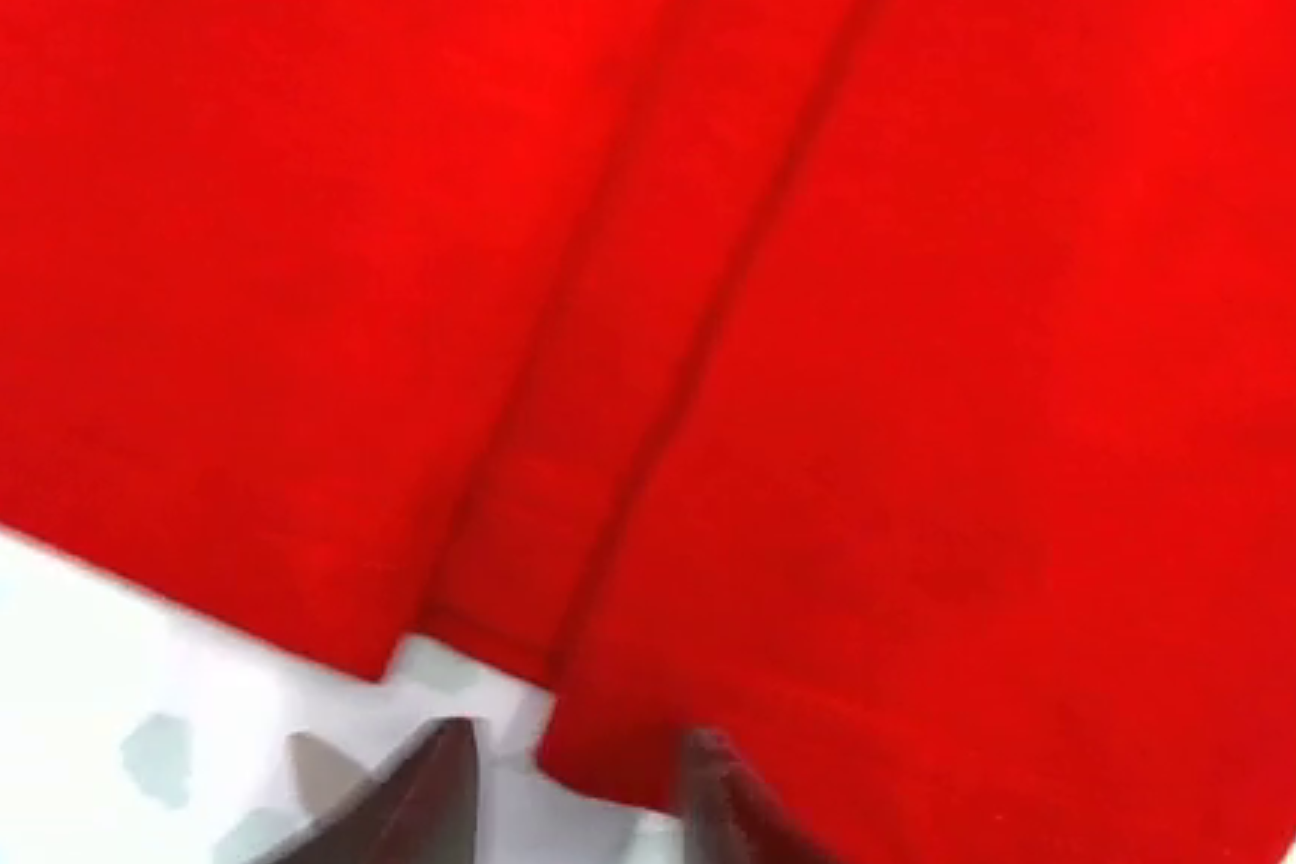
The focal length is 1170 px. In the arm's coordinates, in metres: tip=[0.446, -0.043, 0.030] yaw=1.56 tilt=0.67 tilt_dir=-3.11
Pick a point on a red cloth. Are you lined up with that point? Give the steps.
Red cloth: pixel (910, 304)
Where the gripper would land if lowered straight down: (583, 709)
Error right in the image ≈ 0.043 m
Error up in the image ≈ 0.055 m
Image right, in the arm's axes = (cos(yaw), sin(yaw)) = (cos(1.56), sin(1.56)) = (0.011, 1.000)
Image up, in the arm's axes = (-sin(yaw), cos(yaw)) = (-1.000, 0.011)
Move = error right × image right + error up × image up = 0.043 × (0.011, 1.000) + 0.055 × (-1.000, 0.011) = (-0.055, 0.044) m
Goal = tip + move = (0.446, -0.043) + (-0.055, 0.044) = (0.391, 0.001) m
Length of the move = √((-0.055)² + 0.044²) = 0.070 m
Lined up (within 0.02 m)? 0.070 ≥ 0.02, so no
